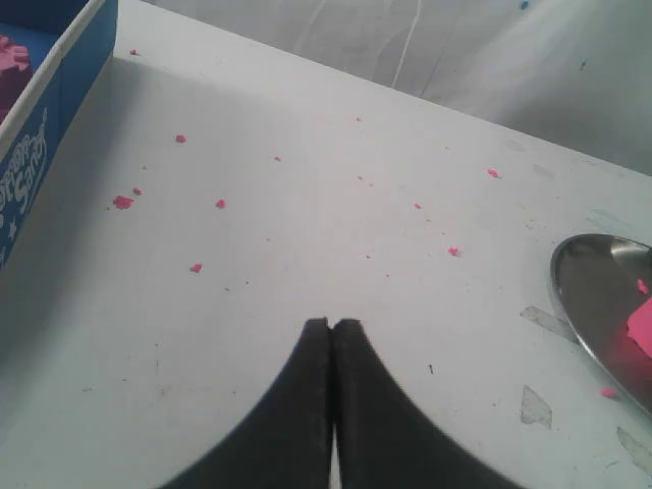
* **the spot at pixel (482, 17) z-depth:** 72.1 centimeters.
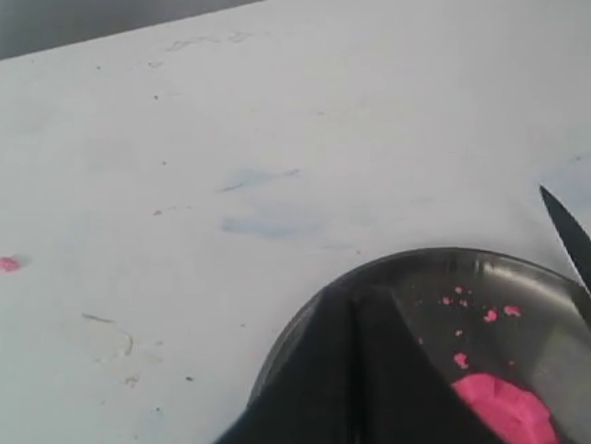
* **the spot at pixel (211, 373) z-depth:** 35.2 centimeters.
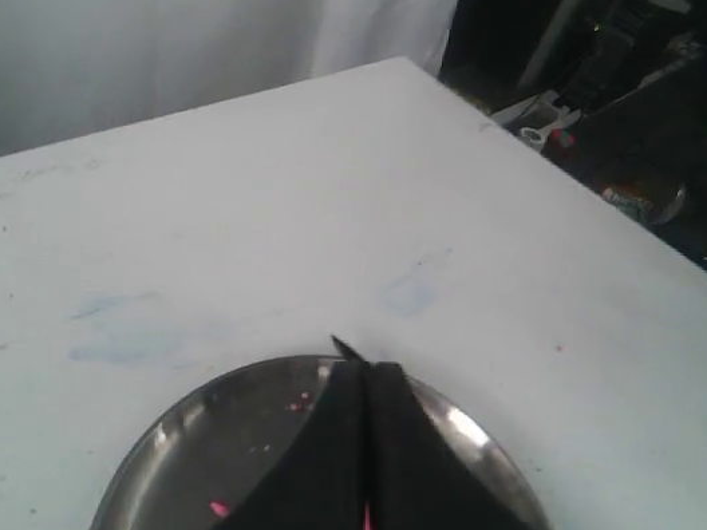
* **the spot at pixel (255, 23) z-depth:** 68.8 centimeters.
